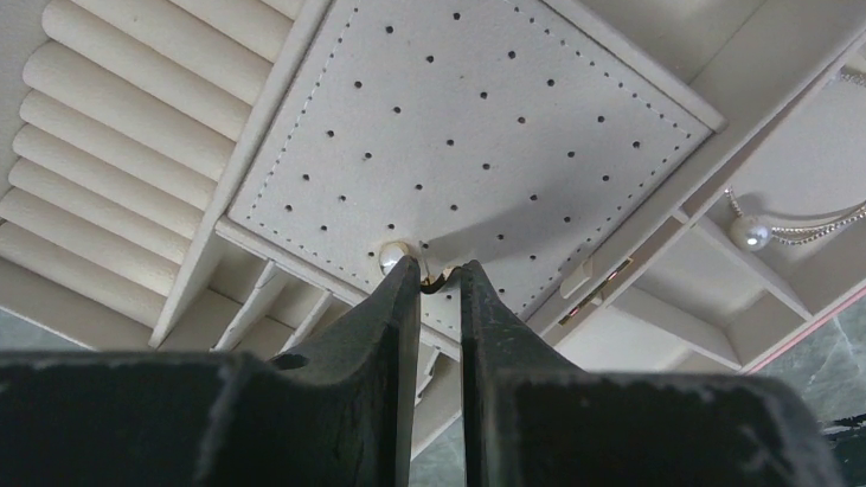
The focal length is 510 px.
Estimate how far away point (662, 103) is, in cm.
12.7
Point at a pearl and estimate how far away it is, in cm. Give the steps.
Position in the image: (750, 235)
Opposite edges: (736, 219), (763, 247)
Size in pixels = √((763 - 736)² + (247 - 219)²) = 39 px
Real size ≈ 1.5 cm
Depth = focal length × real size / size in pixels = 510 × 1.5 / 39 = 19.6 cm
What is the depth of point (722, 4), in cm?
14.5
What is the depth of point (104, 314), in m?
0.18
